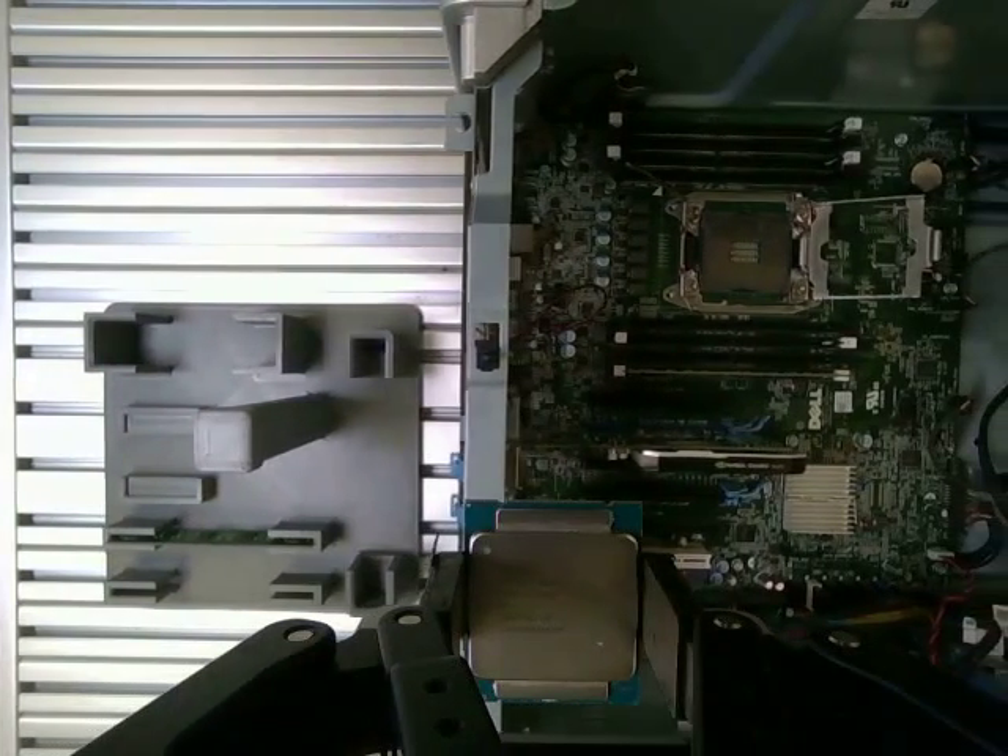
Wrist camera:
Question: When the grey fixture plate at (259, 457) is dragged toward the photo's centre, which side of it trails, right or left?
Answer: left

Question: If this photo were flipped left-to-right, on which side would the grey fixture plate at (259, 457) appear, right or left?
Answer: right

